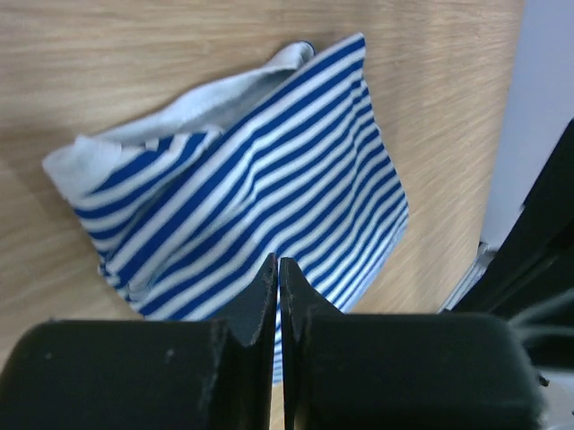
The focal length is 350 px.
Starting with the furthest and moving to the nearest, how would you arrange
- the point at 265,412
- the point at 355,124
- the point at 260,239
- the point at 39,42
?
the point at 355,124, the point at 260,239, the point at 39,42, the point at 265,412

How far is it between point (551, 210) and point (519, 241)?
0.018 meters

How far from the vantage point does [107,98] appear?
124mm

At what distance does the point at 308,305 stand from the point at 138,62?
0.351 feet

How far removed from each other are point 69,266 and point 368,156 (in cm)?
17.9

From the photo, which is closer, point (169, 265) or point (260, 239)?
point (169, 265)

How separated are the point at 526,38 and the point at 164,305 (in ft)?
2.091

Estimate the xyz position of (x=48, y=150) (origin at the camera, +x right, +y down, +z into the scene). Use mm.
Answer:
(-79, -22, 115)

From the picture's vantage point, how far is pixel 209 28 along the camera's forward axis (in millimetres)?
145

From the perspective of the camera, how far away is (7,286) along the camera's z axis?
0.116m

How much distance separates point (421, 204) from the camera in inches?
14.78

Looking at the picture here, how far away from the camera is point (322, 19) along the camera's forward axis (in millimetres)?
193

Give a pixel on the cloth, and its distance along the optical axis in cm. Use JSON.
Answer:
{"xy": [282, 202], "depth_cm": 18.8}

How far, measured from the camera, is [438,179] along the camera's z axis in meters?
0.395

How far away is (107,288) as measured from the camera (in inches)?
5.57

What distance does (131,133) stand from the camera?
0.131 meters

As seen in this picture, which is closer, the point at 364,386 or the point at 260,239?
the point at 364,386

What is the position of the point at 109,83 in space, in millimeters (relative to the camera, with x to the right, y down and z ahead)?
(-63, -47, 123)
